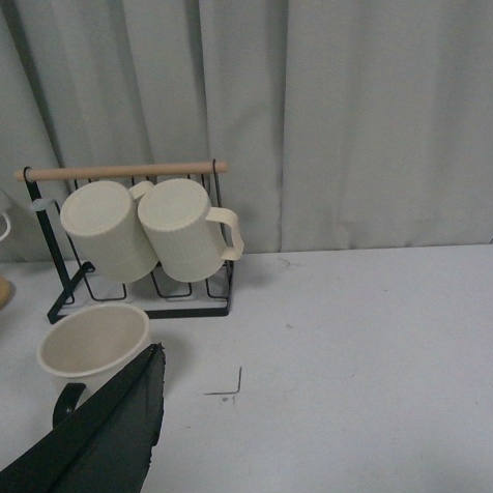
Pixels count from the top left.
the small white mug located at (98, 214) observed depth:
16.6 in.
the cup located at (179, 218) real width:
3.4 in.
the cup located at (179, 218) distance to camera:
16.4 in.
